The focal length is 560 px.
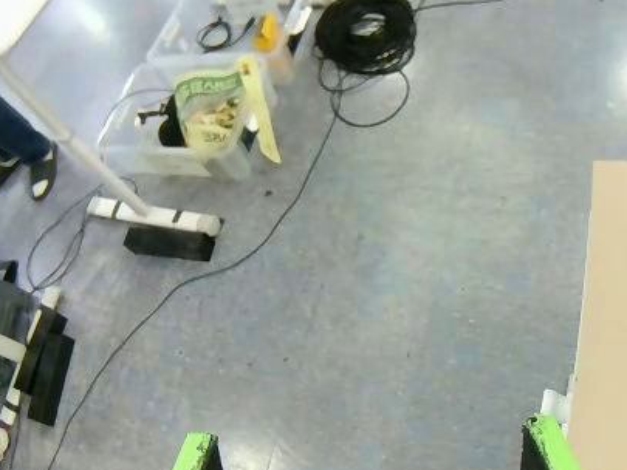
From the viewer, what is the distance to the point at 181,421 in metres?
1.415

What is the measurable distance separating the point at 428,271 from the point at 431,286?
4.2 cm

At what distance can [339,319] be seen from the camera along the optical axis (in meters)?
1.398

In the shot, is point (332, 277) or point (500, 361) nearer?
point (500, 361)

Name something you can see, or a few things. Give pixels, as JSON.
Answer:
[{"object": "cable coil", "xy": [363, 28]}]

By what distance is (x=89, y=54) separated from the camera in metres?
2.408

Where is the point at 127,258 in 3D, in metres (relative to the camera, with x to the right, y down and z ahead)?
(-0.592, 0.072, 1.721)

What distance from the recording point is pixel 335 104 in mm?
1719

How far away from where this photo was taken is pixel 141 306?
161.7 cm

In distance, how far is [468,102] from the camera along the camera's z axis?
1561mm

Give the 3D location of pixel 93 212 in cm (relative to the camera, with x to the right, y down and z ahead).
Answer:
(-75.6, -8.1, 183.1)

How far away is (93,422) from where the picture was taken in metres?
1.500

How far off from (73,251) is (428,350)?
1245mm

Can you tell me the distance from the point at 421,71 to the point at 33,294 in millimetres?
1495

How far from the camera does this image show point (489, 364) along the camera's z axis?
1.228 metres

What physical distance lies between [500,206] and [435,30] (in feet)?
2.304

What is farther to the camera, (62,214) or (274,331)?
(62,214)

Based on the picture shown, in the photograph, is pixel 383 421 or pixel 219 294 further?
pixel 219 294
